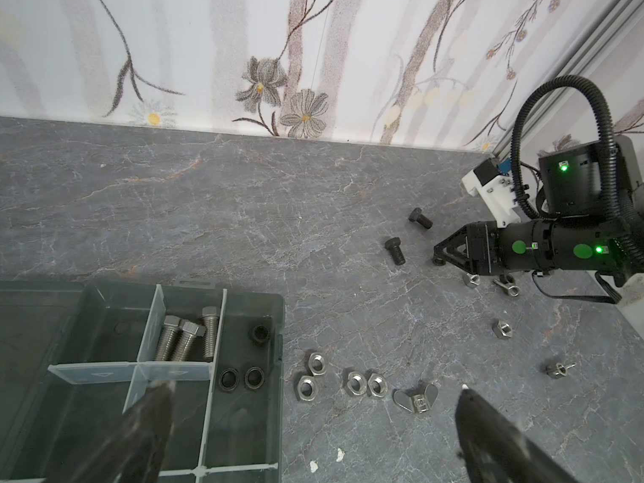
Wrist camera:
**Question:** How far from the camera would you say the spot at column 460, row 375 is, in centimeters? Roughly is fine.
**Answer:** 39cm, roughly.

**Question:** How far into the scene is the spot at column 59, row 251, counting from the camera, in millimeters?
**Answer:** 327mm, roughly.

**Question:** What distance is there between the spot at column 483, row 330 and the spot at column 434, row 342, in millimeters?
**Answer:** About 95mm, straight-line.

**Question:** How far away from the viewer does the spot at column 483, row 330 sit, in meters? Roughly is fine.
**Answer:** The depth is 0.44m.

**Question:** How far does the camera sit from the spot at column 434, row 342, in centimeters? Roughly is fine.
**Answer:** It's about 41cm away.

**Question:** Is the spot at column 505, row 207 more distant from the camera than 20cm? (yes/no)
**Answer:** Yes

